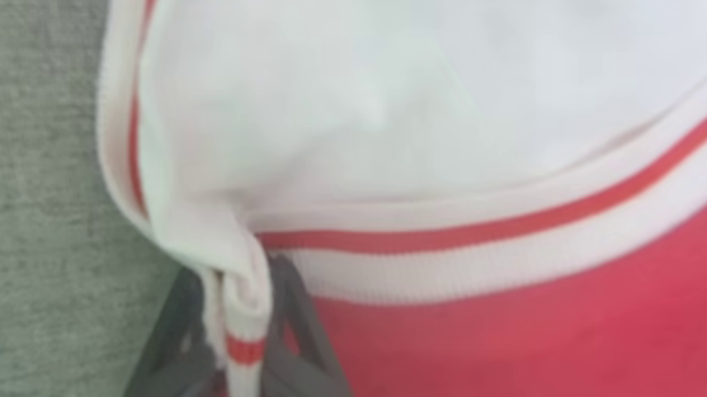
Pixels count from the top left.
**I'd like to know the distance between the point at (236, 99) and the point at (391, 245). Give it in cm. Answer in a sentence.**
Measured point to point, the point at (236, 99) and the point at (391, 245) are 3.3 centimeters apart.

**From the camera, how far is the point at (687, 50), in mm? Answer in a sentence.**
The camera is separated from the point at (687, 50) by 102 millimeters.

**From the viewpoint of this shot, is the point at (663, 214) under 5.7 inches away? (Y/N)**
Y

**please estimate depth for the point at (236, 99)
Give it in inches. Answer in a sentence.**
The point at (236, 99) has a depth from the camera of 3.2 inches.

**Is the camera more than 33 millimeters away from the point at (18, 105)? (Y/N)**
Y

